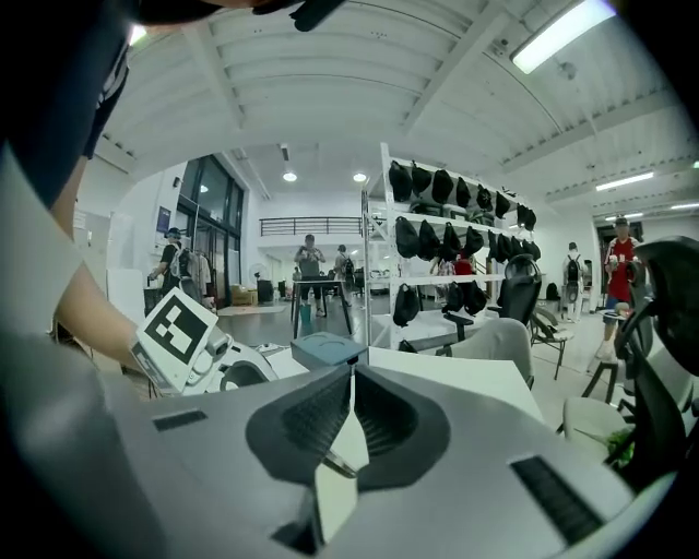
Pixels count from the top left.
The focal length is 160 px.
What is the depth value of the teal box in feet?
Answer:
1.6 feet.
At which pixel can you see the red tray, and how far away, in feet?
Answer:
Not in this picture.
